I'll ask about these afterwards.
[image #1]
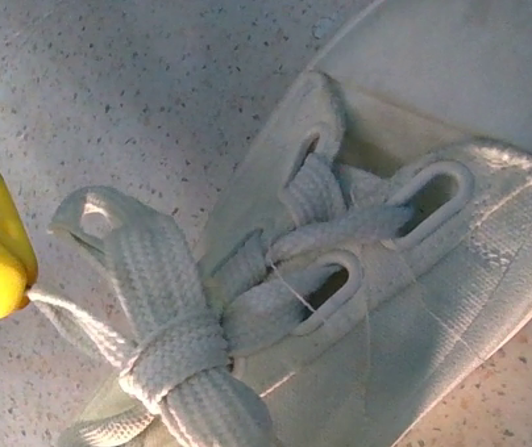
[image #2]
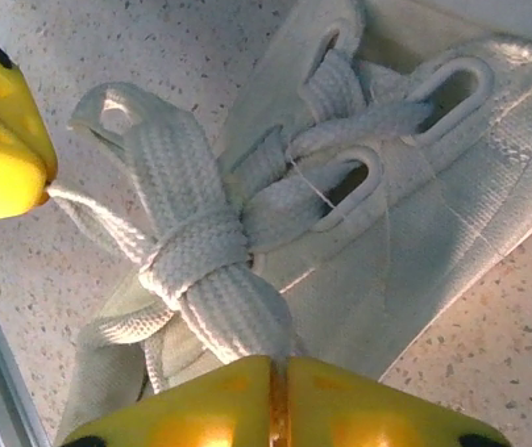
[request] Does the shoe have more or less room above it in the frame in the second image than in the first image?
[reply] less
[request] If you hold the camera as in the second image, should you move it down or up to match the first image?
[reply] up
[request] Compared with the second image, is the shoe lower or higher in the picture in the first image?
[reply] lower
